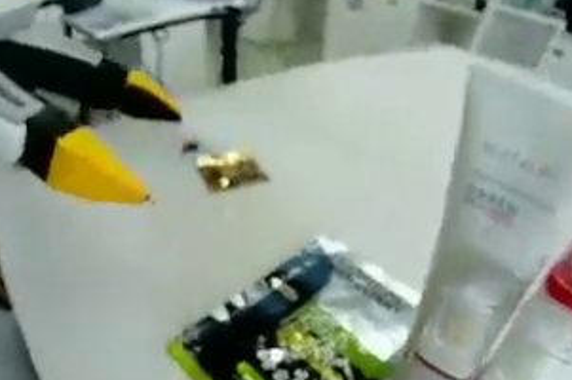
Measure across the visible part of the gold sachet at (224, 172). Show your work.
Real size ≈ 6.9 cm
Opposite edges: (199, 174), (263, 169)
Apparent size = sqrt((263 - 199)^2 + (174 - 169)^2) = 64 px
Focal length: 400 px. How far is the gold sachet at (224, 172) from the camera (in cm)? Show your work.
Distance from the camera = focal length * real size / apparent size = 400 * 6.9 / 64 = 43.1 cm
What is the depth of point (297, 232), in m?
0.346
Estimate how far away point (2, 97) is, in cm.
13.6
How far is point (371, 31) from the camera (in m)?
2.697
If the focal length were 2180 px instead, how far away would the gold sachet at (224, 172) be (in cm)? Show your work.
Distance from the camera = focal length * real size / apparent size = 2180 * 6.9 / 64 = 235.0 cm
